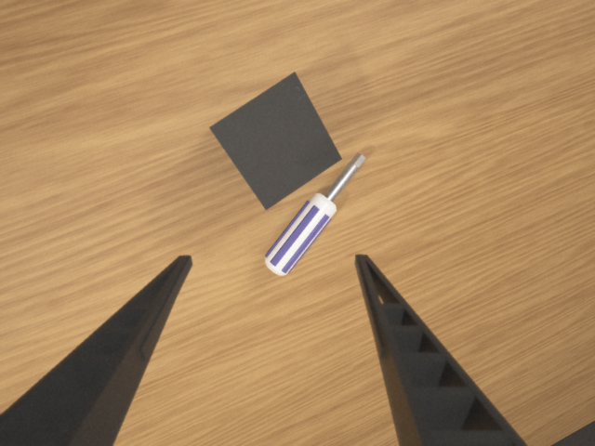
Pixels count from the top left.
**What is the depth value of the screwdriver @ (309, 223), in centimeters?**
23.7

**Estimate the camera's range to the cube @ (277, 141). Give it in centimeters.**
18.1

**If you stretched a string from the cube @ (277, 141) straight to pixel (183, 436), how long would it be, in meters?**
0.278

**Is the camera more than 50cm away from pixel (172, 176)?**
No

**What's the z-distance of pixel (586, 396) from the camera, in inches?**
16.7

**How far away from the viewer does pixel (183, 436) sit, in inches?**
11.2

